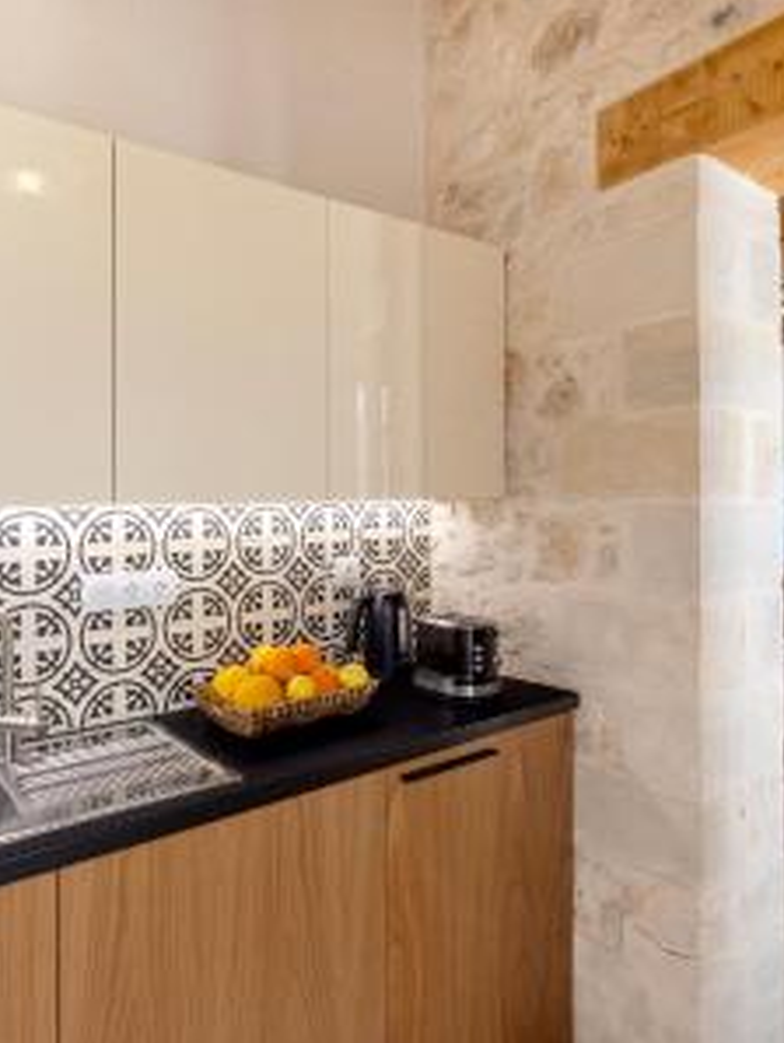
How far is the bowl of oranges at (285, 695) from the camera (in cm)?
159.5
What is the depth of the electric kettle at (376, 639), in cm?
200.4
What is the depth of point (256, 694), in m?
1.54
